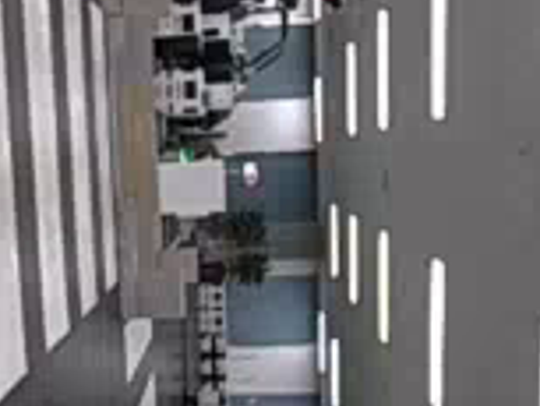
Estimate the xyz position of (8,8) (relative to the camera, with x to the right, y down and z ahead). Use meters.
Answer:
(-1.271, -0.950, 3.655)

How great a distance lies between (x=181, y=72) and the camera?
9.157m

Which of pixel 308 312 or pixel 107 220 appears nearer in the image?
pixel 107 220

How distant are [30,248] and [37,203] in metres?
0.282

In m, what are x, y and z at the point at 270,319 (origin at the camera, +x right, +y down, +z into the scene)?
(-0.048, 2.154, 14.213)

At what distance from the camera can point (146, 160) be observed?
7.571m

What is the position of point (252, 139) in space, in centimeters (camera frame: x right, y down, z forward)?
(-39.0, -113.3, 1425.9)

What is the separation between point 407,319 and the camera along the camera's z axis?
25.476 ft

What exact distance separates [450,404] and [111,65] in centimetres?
392.8

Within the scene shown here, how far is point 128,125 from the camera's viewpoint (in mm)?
7127

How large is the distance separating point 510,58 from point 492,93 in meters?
0.368

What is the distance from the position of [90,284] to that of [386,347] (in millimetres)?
4421

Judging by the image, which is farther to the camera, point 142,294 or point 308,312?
point 308,312

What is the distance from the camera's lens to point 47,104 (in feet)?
14.118

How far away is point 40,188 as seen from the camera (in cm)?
408.7

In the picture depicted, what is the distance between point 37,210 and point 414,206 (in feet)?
14.206

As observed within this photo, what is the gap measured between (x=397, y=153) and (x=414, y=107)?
89.2 cm

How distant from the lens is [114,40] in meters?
6.642

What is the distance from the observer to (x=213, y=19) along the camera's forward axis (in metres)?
10.110

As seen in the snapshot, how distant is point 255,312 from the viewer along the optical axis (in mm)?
14238
